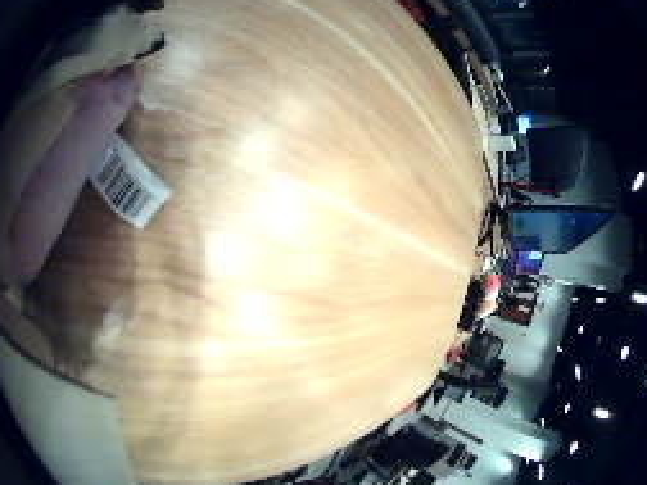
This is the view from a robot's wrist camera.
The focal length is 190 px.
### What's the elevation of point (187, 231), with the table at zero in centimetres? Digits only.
0.0

